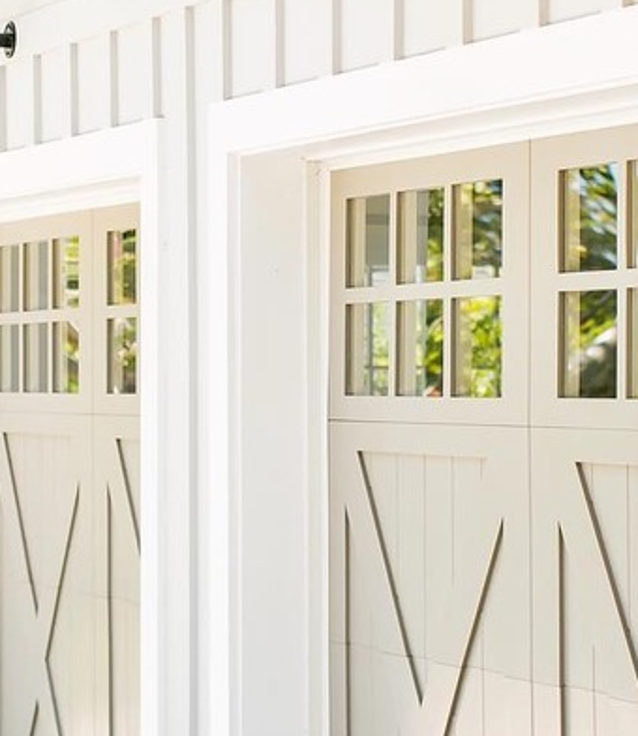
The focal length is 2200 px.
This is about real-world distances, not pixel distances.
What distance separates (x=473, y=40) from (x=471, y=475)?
3.27ft

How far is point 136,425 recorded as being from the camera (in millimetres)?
6551

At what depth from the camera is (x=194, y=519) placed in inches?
228

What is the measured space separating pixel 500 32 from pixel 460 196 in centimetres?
54

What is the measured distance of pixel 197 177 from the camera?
18.9 ft

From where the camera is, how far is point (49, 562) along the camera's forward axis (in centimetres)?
720

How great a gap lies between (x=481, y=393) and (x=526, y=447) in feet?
0.74

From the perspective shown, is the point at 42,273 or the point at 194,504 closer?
the point at 194,504

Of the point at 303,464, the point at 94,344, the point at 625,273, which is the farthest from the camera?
the point at 94,344

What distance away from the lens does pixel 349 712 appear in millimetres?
5523

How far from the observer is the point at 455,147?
501 centimetres

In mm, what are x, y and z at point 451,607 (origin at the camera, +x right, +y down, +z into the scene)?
(301, 547, 5092)

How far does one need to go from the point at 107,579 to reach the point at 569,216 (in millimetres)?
2568

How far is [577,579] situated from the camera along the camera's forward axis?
4656 millimetres

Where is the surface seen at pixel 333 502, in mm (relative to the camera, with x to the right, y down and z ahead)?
(35, 337, 5566)

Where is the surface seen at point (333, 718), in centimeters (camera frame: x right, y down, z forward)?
(3, 88, 556)

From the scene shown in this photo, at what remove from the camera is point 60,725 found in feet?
23.3

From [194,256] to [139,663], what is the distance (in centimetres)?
133

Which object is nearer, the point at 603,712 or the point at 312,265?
the point at 603,712

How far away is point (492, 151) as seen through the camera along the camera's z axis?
492cm

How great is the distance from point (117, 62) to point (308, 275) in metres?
1.05

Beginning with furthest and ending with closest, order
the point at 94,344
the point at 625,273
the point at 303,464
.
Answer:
the point at 94,344
the point at 303,464
the point at 625,273
